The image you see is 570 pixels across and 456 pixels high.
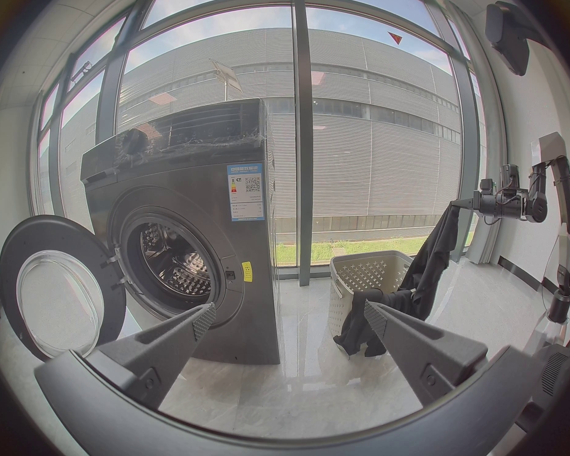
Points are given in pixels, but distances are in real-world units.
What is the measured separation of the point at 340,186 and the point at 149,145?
918mm

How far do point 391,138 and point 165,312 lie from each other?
4.683 feet

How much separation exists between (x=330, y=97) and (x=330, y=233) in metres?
0.839

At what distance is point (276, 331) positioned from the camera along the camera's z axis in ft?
1.419

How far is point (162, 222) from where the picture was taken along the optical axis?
1.031ft

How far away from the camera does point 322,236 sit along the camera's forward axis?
1047 mm

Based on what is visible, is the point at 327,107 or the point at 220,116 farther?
the point at 327,107

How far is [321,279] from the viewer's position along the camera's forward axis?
1.041 m

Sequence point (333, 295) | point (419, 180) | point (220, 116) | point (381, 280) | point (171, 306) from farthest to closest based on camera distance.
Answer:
point (419, 180) → point (381, 280) → point (333, 295) → point (171, 306) → point (220, 116)

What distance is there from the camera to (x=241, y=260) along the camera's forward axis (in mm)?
346

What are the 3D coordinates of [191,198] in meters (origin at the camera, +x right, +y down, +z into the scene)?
(-0.194, -0.060, 0.298)

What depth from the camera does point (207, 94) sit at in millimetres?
715

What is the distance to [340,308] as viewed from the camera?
53.6cm

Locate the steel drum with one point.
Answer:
(176, 267)

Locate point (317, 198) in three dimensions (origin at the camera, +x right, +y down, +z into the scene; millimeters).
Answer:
(199, -177, 943)

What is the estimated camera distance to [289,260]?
3.635ft

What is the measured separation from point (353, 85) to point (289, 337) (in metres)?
1.384
